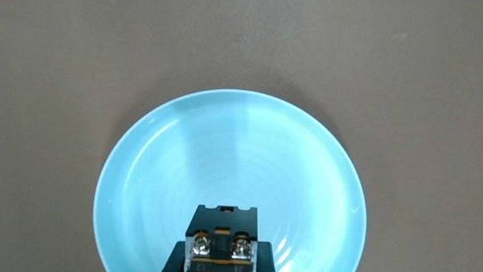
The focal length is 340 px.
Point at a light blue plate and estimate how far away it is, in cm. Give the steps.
Position in the image: (243, 148)
Endpoints: (97, 187), (363, 196)
Span in pixels = √((363 − 97)² + (196 − 187)²) = 266 px
Real span ≈ 17.8 cm
Depth = focal length × real span ÷ span in pixels = 340 × 17.8 ÷ 266 = 22.8 cm
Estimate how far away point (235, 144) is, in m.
0.235
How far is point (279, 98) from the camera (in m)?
0.232
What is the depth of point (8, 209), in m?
0.246
